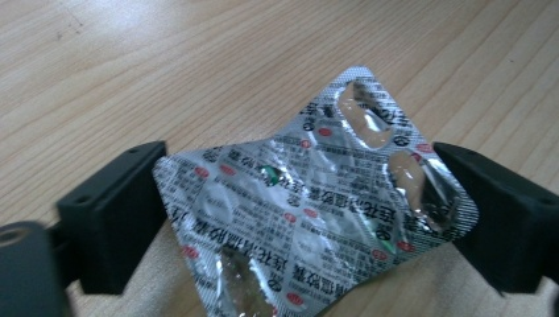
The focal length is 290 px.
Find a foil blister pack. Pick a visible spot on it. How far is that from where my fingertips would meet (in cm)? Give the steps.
Where the fingertips would meet: pixel (305, 163), depth: about 11.2 cm
Foil blister pack: pixel (307, 208), depth: about 9.7 cm
Forward = object depth - fingertip depth = 9.7 - 11.2 = -1.5 cm
Right of the fingertips: about 0.0 cm
Down from the fingertips: about 1.5 cm
Distance = sqrt(forward^2 + right^2 + down^2) = sqrt((-1.5)^2 + 0.0^2 + 1.5^2) = 2.1 cm
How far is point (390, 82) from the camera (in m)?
0.122
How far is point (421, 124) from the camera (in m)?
0.113
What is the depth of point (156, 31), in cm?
13.5
